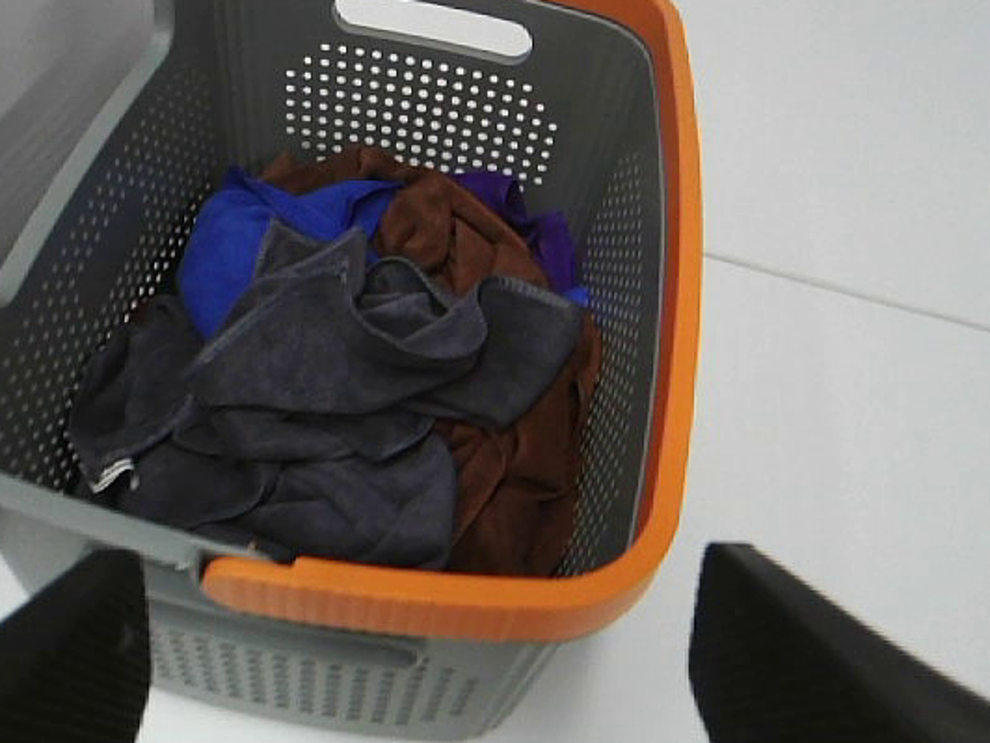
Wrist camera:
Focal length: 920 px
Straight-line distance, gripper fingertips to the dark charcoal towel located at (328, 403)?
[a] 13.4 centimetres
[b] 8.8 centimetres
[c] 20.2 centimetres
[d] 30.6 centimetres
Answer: [d] 30.6 centimetres
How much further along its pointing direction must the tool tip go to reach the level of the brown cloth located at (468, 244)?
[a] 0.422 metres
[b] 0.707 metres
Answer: [a] 0.422 metres
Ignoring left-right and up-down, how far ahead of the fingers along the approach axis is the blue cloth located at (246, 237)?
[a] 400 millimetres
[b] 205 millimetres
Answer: [a] 400 millimetres
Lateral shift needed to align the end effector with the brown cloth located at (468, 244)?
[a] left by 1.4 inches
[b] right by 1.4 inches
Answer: [b] right by 1.4 inches
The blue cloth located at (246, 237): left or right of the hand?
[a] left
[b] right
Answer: [a] left
